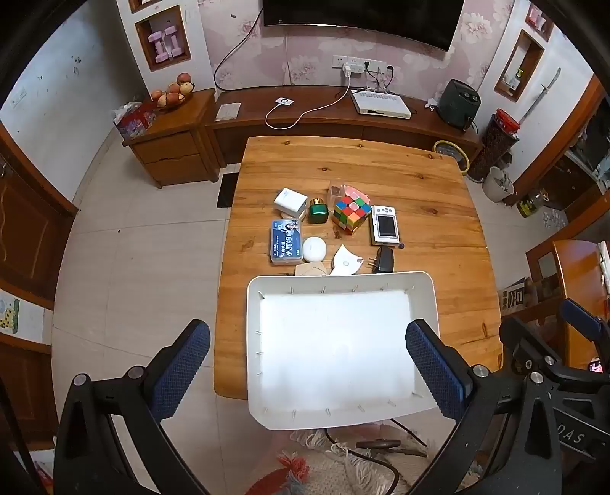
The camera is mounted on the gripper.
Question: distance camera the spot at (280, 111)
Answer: 107.2 cm

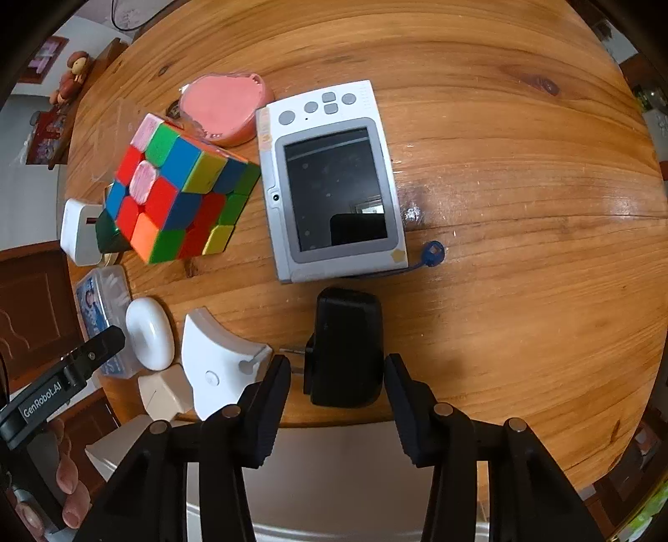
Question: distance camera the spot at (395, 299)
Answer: 12.6 cm

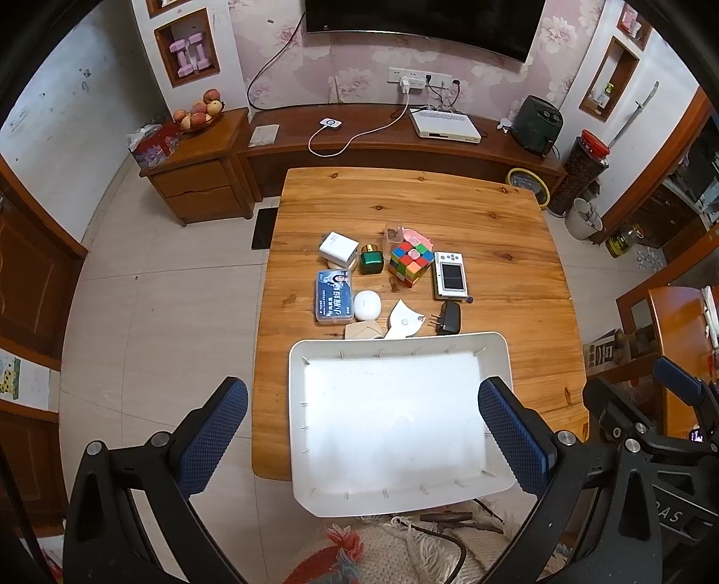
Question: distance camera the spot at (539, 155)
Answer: 113.6 cm

